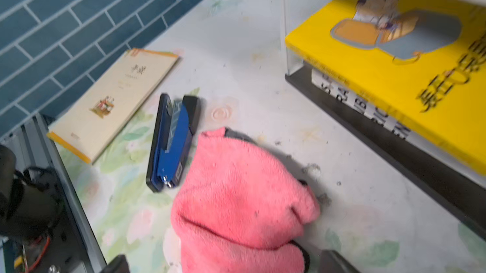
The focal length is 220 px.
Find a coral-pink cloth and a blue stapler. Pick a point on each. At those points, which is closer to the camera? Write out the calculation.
Coral-pink cloth: pixel (244, 206), depth ≈ 21.7 cm
Blue stapler: pixel (179, 115), depth ≈ 33.6 cm
Depths: 21.7 < 33.6
Answer: coral-pink cloth
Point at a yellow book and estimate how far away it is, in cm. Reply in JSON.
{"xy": [431, 56], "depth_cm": 19.3}
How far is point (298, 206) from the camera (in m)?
0.20
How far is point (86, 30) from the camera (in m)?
0.52
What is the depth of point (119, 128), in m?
0.40
